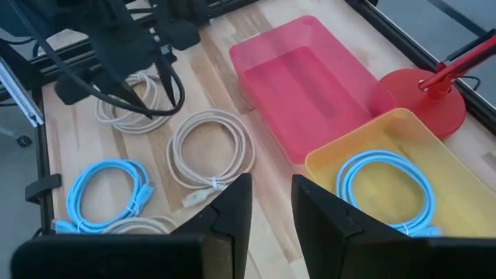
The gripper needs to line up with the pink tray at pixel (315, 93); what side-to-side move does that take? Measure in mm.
right by 119 mm
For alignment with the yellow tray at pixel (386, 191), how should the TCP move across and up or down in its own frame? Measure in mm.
right by 205 mm and down by 155 mm
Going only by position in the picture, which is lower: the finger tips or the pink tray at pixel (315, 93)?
the finger tips
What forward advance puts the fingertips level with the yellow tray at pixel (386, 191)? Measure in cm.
24.4 cm
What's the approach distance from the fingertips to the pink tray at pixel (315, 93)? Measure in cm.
39.4 cm
